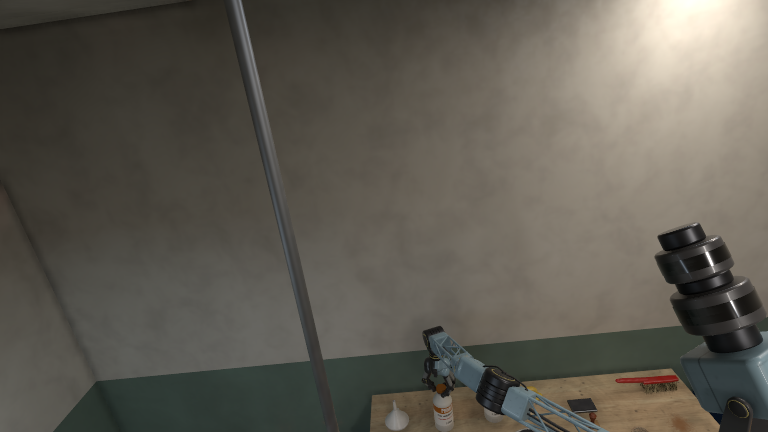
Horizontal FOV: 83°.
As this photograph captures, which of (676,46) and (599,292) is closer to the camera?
(676,46)

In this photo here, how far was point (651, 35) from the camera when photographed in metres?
1.604

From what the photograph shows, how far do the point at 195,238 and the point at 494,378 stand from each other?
137.6 centimetres

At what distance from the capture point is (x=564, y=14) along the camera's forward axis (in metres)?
1.582

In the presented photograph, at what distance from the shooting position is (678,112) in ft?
5.595

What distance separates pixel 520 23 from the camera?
1.595 meters

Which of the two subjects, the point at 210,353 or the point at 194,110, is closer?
the point at 194,110

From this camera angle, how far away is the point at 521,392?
133.1cm

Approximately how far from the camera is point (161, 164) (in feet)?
5.958

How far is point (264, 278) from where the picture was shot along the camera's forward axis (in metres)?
2.013

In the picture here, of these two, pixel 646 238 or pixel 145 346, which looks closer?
pixel 646 238

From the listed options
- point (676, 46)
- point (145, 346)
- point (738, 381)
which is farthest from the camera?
point (145, 346)

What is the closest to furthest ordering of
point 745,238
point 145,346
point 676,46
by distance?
point 676,46
point 745,238
point 145,346

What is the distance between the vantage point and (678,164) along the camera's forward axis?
1.783 m

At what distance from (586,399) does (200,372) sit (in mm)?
1887

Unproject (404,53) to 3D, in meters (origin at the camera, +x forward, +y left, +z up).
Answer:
(1.640, -0.077, 0.609)

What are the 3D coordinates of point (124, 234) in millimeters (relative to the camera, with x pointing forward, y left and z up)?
(1939, 1151, -82)

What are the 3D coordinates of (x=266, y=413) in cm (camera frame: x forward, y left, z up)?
(232.0, 62.4, -104.8)

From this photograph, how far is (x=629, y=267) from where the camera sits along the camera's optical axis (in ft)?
6.439

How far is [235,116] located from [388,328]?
1.178m

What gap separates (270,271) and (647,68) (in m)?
1.750

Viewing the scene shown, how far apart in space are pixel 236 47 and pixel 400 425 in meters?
1.917

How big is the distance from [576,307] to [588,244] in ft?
1.071
